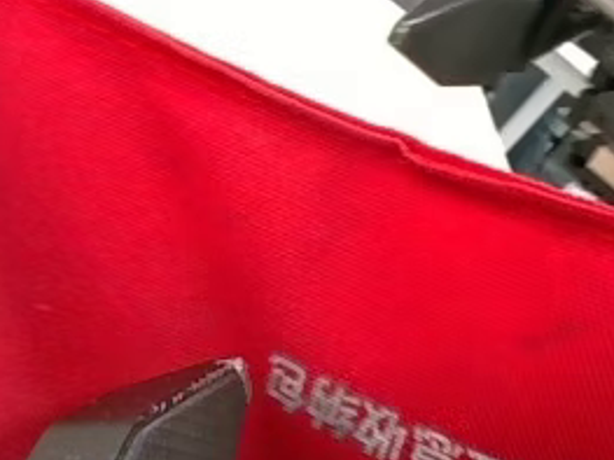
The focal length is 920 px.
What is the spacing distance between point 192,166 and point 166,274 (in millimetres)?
13

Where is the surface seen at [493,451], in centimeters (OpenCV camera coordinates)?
(2.0, 2.4, 9.6)

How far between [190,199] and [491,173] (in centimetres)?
3.5

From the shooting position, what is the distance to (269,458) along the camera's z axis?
106mm

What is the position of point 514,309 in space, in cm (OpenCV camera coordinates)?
(2.2, 0.8, 9.6)

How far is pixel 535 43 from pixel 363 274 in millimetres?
151

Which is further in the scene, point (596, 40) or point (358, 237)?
point (596, 40)

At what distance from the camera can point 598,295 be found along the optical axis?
0.092 m

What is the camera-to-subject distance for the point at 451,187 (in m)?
0.099

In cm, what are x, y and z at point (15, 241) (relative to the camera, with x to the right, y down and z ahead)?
(-3.2, 0.2, 10.9)

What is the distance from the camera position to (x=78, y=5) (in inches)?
4.66

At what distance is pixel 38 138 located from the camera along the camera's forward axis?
118 mm

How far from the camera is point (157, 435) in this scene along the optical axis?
0.079m

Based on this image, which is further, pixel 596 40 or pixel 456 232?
pixel 596 40

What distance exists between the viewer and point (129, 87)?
0.112 metres

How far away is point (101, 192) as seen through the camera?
0.114 meters

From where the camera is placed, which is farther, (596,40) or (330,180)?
(596,40)

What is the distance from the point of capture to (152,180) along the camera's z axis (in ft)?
0.365
